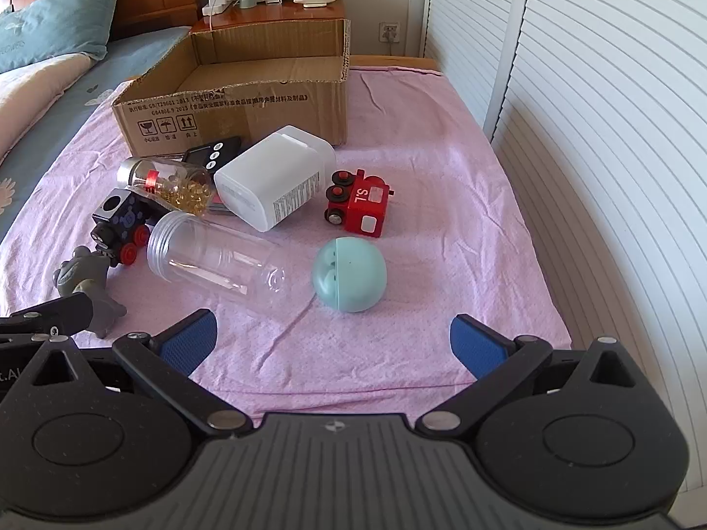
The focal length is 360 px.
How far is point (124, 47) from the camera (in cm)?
92.6
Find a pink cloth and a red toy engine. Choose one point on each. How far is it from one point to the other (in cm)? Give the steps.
Pink cloth: pixel (456, 246), depth ≈ 28.1 cm
Red toy engine: pixel (356, 198), depth ≈ 28.1 cm
Gap in the image plane ≈ 9.0 cm
Depth gap = 28.1 − 28.1 = 0.0 cm
Straight-line distance = √(gap in the image plane² + depth gap²) = √(9.0² + 0.0²) = 9.0 cm
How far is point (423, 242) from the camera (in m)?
0.288
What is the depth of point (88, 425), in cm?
4.5
